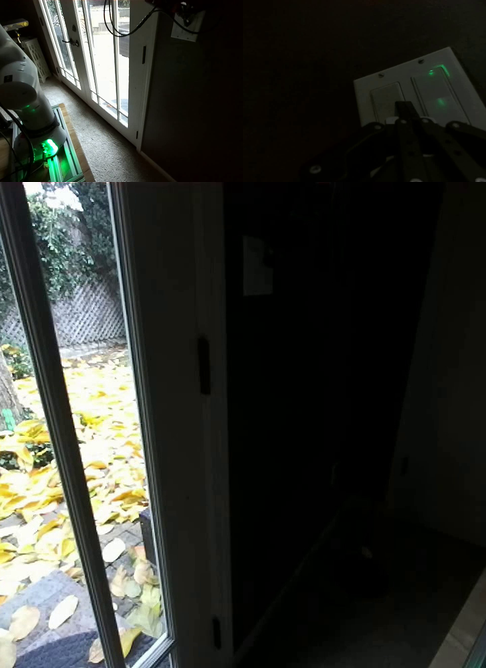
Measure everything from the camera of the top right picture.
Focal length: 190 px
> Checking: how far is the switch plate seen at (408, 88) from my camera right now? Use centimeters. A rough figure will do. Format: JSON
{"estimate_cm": 19}
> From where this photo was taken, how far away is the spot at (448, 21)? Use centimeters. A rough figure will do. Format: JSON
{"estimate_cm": 21}
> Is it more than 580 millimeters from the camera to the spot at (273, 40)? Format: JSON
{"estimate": false}
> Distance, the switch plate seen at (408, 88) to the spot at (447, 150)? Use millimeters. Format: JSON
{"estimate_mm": 103}
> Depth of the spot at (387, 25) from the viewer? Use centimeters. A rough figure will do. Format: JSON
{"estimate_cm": 23}
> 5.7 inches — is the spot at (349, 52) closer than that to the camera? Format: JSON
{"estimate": false}
